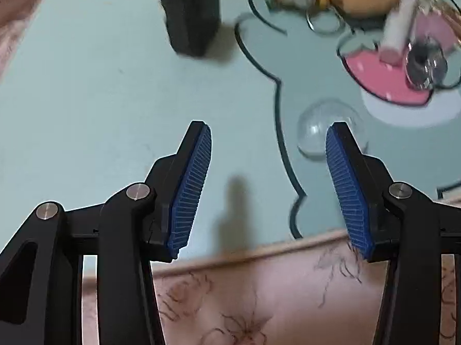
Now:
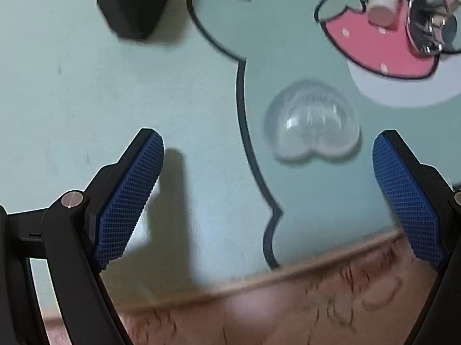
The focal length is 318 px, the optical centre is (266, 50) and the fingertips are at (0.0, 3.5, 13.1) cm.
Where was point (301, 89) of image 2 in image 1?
[325, 104]
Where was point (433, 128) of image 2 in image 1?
[424, 146]
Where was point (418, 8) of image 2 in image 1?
[416, 53]
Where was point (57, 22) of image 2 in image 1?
[116, 33]
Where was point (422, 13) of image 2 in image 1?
[419, 56]
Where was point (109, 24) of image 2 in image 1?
[170, 41]
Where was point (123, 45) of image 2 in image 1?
[180, 59]
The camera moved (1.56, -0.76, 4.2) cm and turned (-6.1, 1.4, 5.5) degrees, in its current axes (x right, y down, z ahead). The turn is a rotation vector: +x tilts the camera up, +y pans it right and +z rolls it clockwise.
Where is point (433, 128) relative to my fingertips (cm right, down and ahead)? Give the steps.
In image 1: (424, 146)
Lens distortion: large, but it has little effect on this depth
Corrected for the turn = (424, 146) rotated by (6.1, -1.4, -5.5) degrees = (417, 95)
Disparity in y = 95 − 128 = -33 px
Pixels from centre = 95 − 50 = 45 px
Depth = (focal length × move down − pixels from centre × move ahead) / disparity = (318 × (-0.76) − 45 × 4.2) / (-33) = (-241.68 − 189) / (-33) = -430.68 / (-33) = 13.1 cm
Right of the camera ≈ 7.9 cm
Down from the camera ≈ 3.6 cm
From the fingertips = (right, down, depth) − fingertips = (7.9, 3.6, 13.1) − (0.0, 3.5, 13.1) = (7.9, 0.1, 0.0) cm
Is that point where the fingertips would close? no
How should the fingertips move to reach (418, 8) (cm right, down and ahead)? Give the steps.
In image 1: (416, 53)
Lens distortion: too large to triangulate
Depth by eye ≈ 14.4 cm
Right of the camera ≈ 7.6 cm
Down from the camera ≈ -2.1 cm
From the fingertips = (right, down, depth) − fingertips = (7.6, -2.1, 14.4) − (0.0, 3.5, 13.1) = (7.6, -5.6, 1.3) cm
Is that point where the fingertips would close? no
